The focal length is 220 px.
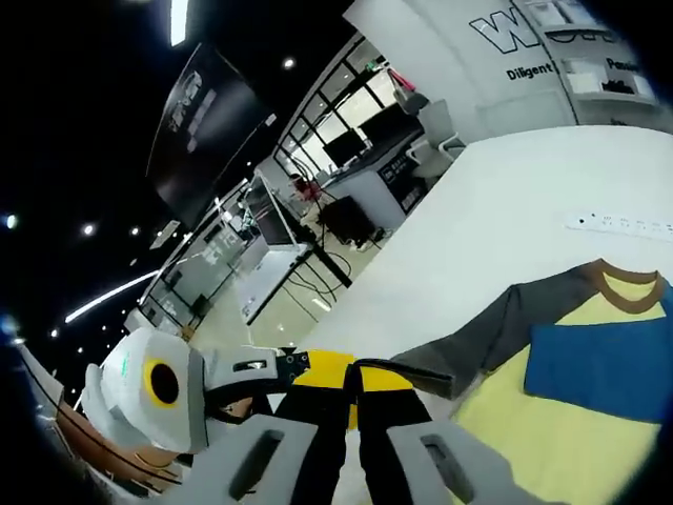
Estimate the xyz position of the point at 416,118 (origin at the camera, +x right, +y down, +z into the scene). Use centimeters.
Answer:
(84.9, -183.9, 228.0)

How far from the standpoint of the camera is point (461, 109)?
1718mm

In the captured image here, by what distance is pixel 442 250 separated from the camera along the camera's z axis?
0.435m

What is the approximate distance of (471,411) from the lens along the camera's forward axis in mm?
182

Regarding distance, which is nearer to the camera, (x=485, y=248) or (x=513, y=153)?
(x=485, y=248)

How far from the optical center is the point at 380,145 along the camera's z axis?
260.4cm

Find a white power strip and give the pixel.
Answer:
(620,224)

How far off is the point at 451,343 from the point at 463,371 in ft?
0.155

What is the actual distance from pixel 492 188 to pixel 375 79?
11.227 feet

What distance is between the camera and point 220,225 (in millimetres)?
4700

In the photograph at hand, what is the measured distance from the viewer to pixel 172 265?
4216 mm

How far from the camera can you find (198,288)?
14.993 feet

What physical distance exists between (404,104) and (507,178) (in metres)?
2.131

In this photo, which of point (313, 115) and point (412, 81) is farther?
point (313, 115)

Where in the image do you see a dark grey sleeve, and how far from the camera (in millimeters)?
(494,331), 234 millimeters

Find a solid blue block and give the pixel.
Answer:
(599,368)

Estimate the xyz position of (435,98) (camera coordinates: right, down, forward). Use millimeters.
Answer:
(921, -1770, 1755)

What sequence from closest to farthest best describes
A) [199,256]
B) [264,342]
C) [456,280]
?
1. [456,280]
2. [264,342]
3. [199,256]

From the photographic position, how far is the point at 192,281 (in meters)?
4.495

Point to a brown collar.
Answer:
[632,289]

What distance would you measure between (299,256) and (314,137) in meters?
4.896

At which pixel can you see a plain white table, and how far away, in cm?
(494,221), 38.6 cm
